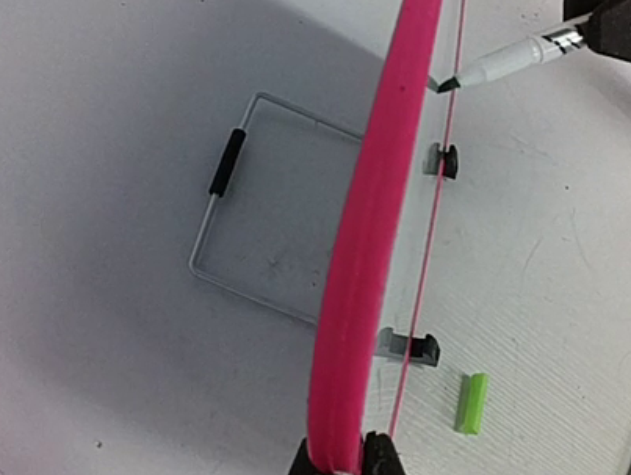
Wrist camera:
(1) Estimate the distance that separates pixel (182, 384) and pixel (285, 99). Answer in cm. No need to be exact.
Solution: 23 cm
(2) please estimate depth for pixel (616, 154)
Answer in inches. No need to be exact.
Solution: 20 in
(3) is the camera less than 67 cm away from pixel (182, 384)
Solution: yes
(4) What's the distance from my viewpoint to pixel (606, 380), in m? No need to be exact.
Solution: 0.38 m
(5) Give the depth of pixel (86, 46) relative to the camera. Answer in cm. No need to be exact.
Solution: 39 cm
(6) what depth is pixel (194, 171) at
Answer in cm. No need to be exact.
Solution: 37 cm
